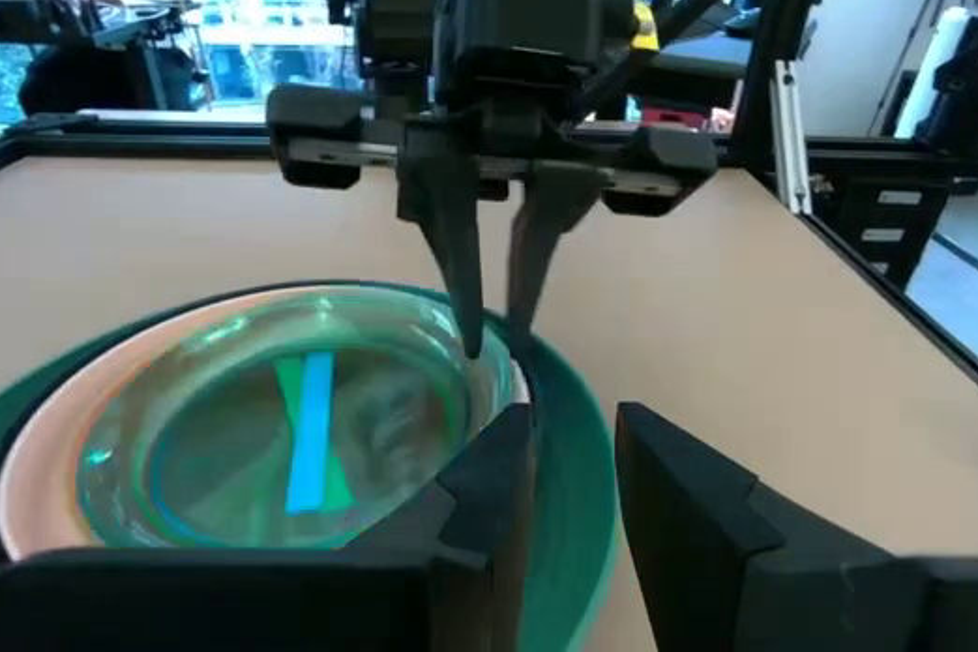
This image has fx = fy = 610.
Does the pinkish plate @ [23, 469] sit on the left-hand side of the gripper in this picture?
yes
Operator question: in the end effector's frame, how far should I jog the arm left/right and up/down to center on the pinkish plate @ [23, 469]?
left: 17.6 centimeters and down: 6.1 centimeters
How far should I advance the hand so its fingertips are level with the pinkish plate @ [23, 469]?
approx. 7.6 centimeters
